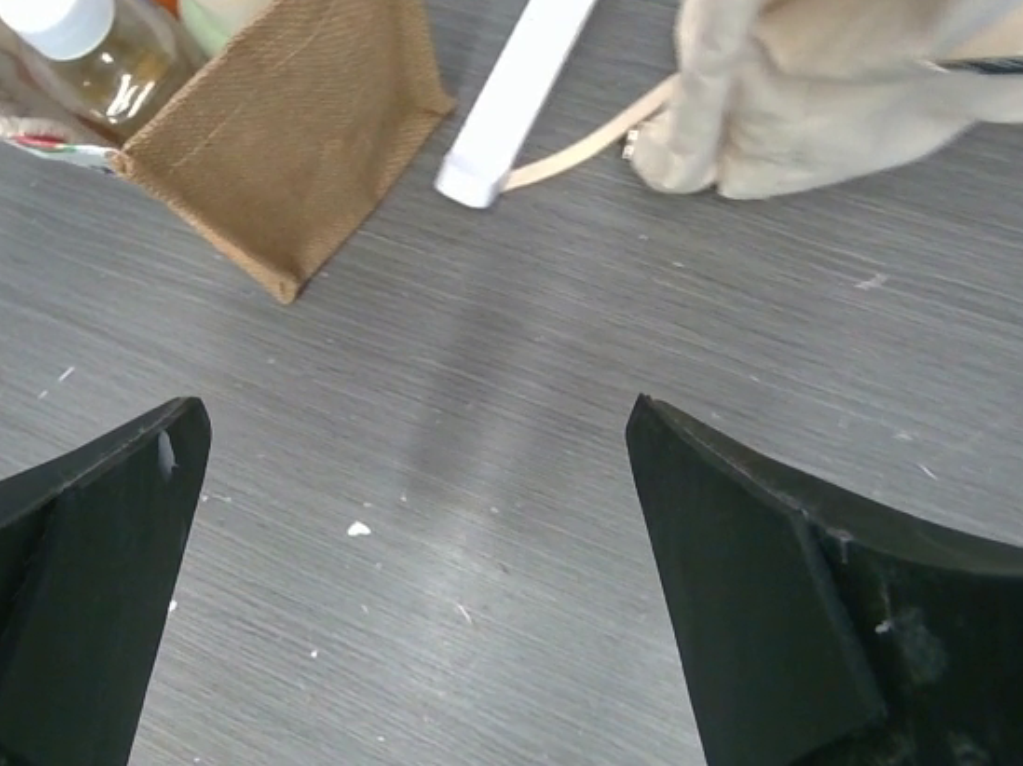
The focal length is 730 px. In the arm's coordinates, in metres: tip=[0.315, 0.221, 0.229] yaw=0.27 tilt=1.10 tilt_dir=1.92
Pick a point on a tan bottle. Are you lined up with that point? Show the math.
Tan bottle: at (107, 53)
Going straight down, the gripper lands at: (491, 461)
Gap right in the image ≈ -0.112 m
Gap up in the image ≈ 0.127 m
Image right, in the arm's axes = (cos(yaw), sin(yaw)) = (cos(0.27), sin(0.27)) = (0.964, 0.267)
Image up, in the arm's axes = (-sin(yaw), cos(yaw)) = (-0.267, 0.964)
Move = gap right × image right + gap up × image up = -0.112 × (0.964, 0.267) + 0.127 × (-0.267, 0.964) = (-0.142, 0.093) m
Goal = tip + move = (0.315, 0.221) + (-0.142, 0.093) = (0.173, 0.314) m
Distance to move = √((-0.142)² + 0.093²) = 0.170 m
Lined up (within 0.02 m)? 0.170 ≥ 0.02, so no
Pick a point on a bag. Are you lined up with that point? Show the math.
Bag: at (293, 133)
Going straight down, the gripper lands at: (491, 461)
Gap right in the image ≈ -0.069 m
Gap up in the image ≈ 0.126 m
Image right, in the arm's axes = (cos(yaw), sin(yaw)) = (cos(0.27), sin(0.27)) = (0.964, 0.267)
Image up, in the arm's axes = (-sin(yaw), cos(yaw)) = (-0.267, 0.964)
Move = gap right × image right + gap up × image up = -0.069 × (0.964, 0.267) + 0.126 × (-0.267, 0.964) = (-0.100, 0.103) m
Goal = tip + move = (0.315, 0.221) + (-0.100, 0.103) = (0.215, 0.324) m
Distance to move = √((-0.100)² + 0.103²) = 0.144 m
Lined up (within 0.02 m)? 0.144 ≥ 0.02, so no
